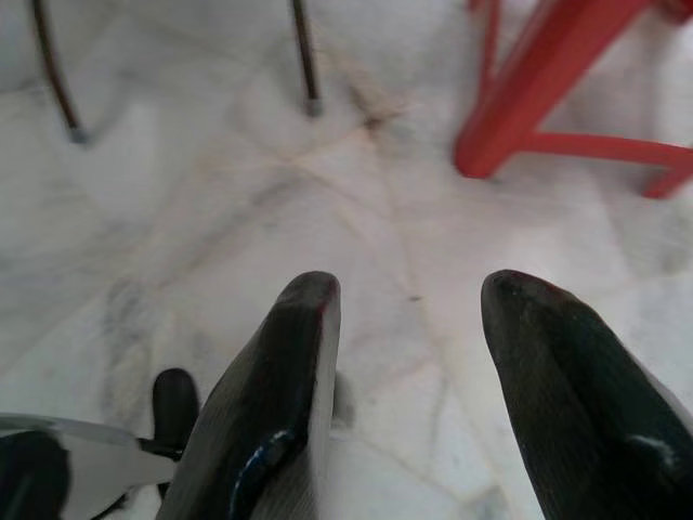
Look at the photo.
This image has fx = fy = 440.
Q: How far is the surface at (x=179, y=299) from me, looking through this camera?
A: ~69.6 cm
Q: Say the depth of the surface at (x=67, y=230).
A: ~75.0 cm
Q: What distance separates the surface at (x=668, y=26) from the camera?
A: ~84.0 cm
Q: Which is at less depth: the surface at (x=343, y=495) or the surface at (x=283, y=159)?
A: the surface at (x=343, y=495)
